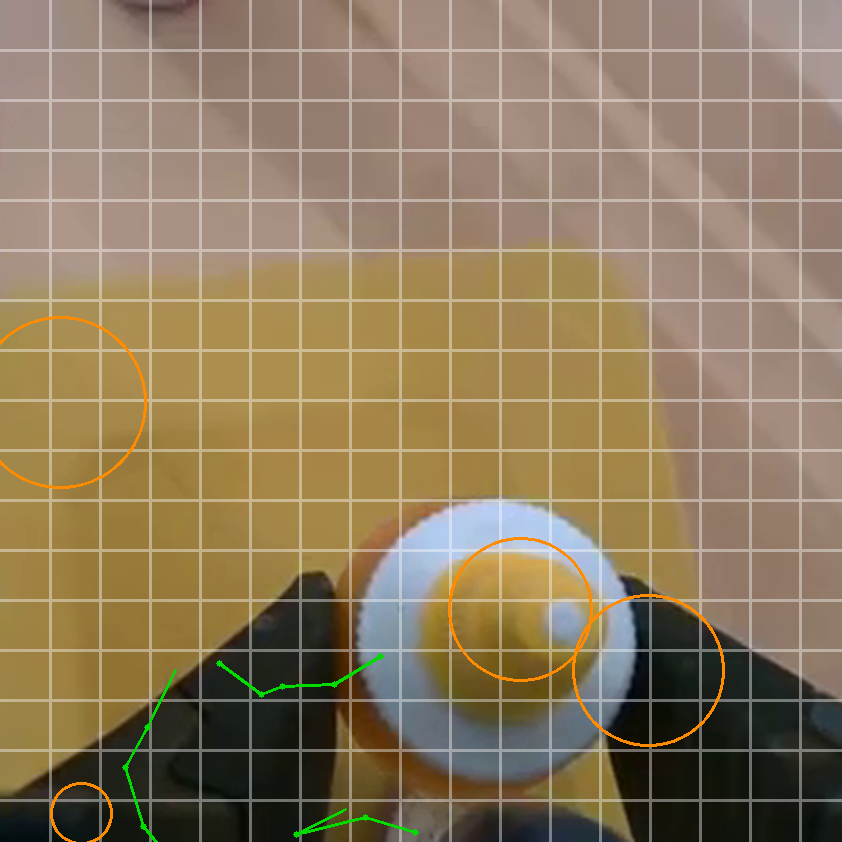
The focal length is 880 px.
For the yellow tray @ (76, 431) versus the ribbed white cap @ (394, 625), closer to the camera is the ribbed white cap.
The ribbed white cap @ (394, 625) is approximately 1.1 in in width.
